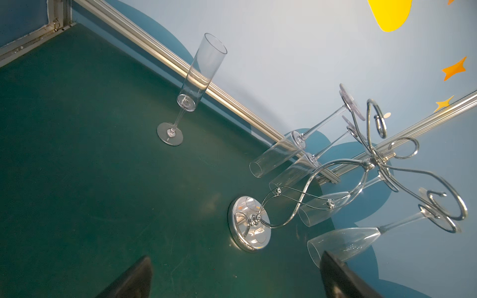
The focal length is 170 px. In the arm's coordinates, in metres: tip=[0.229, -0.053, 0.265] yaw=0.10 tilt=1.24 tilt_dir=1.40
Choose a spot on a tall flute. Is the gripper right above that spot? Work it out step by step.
Tall flute: pixel (196, 82)
Spot straight below the gripper: (128, 293)
Offset right in the picture ≈ -0.023 m, after correcting for the viewing angle (in raw pixels, the point is right of the landing spot)
Offset up in the picture ≈ 0.302 m
Picture right, in the arm's axes = (cos(yaw), sin(yaw)) = (cos(0.10), sin(0.10)) = (0.995, 0.100)
Picture up, in the arm's axes = (-sin(yaw), cos(yaw)) = (-0.100, 0.995)
Move = offset right * picture right + offset up * picture up = -0.023 * (0.995, 0.100) + 0.302 * (-0.100, 0.995) = (-0.053, 0.298) m
Goal = tip + move = (0.229, -0.053) + (-0.053, 0.298) = (0.176, 0.245) m
Length of the move = sqrt((-0.053)^2 + 0.298^2) = 0.303 m
Lined up (within 0.02 m)? 0.303 >= 0.02, so no
